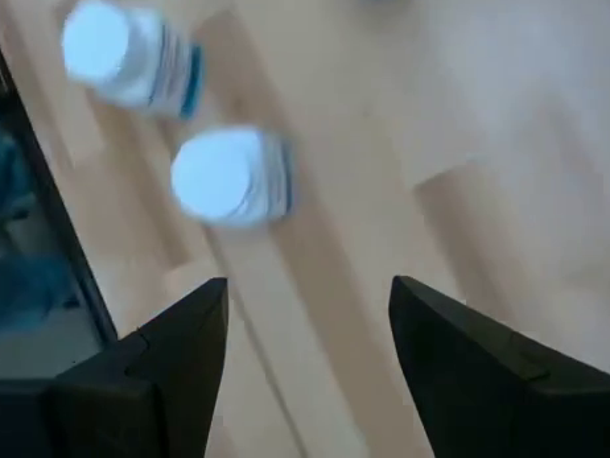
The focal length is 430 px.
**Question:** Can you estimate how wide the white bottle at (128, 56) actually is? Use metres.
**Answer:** 0.052 meters.

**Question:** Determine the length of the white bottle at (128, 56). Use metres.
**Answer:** 0.084 meters.

